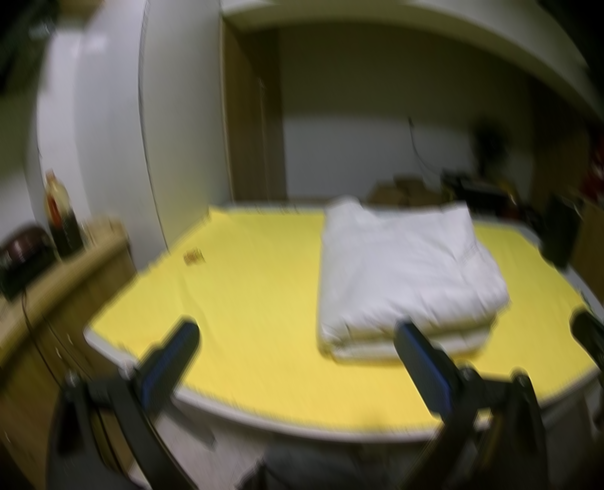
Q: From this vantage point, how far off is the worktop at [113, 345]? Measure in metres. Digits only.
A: 0.33
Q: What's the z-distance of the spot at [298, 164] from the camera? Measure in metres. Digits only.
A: 2.21
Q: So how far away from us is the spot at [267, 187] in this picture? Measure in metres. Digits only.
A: 1.65
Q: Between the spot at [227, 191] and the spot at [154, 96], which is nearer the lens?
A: spot at [154, 96]
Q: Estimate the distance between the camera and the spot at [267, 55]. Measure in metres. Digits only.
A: 1.20
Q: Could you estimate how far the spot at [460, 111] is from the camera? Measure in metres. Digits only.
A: 1.49
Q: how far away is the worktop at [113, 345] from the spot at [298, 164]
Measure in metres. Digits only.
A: 2.20
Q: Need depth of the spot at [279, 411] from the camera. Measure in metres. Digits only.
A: 0.25
